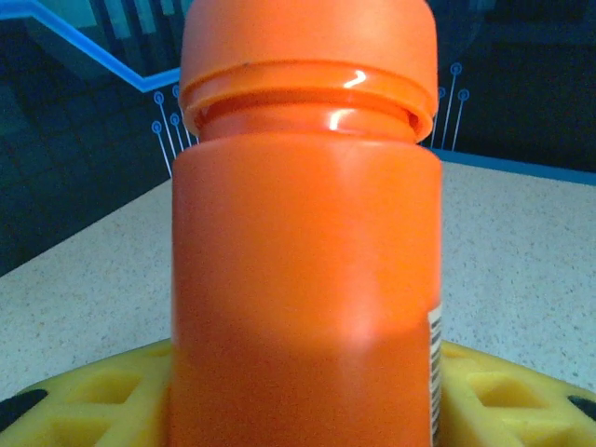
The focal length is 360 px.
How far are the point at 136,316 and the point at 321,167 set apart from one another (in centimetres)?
35.5

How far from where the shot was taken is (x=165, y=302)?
1.192 feet

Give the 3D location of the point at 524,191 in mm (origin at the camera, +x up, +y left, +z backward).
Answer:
(43, -312, -495)

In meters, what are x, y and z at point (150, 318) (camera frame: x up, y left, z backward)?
(-0.092, 0.141, -0.346)

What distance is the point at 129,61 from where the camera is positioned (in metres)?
0.486

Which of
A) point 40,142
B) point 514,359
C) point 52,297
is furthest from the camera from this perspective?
point 40,142

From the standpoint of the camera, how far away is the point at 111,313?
1.162ft

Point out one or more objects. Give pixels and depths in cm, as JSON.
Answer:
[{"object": "orange bottle", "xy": [307, 279], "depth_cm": 4.8}]

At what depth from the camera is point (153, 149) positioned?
550 mm

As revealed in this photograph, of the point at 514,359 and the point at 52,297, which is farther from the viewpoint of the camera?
the point at 52,297

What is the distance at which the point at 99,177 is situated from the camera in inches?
19.08

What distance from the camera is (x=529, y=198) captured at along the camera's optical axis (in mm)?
479

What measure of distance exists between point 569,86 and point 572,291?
0.327 m

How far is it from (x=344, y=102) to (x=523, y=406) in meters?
0.059

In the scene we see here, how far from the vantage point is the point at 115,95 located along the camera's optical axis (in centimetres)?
47.9

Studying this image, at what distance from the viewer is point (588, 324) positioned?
30.9cm

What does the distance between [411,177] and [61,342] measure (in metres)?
0.378

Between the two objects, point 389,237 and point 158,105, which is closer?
point 389,237
